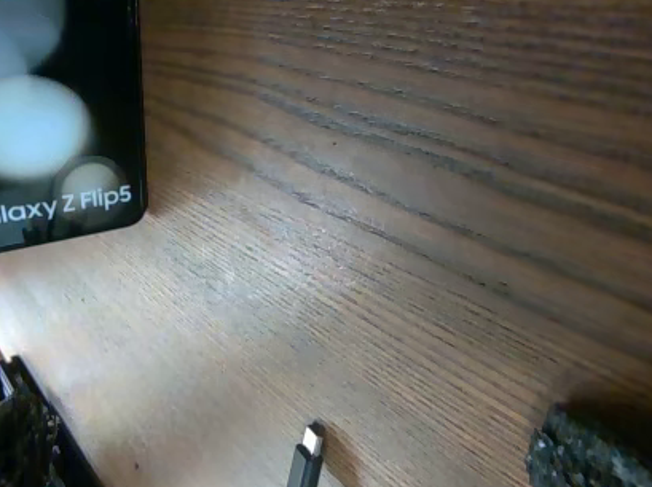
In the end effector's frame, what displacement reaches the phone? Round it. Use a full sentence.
For the tool tip to get to the phone, move it 4 inches to the left, 2 inches up and 4 inches forward.
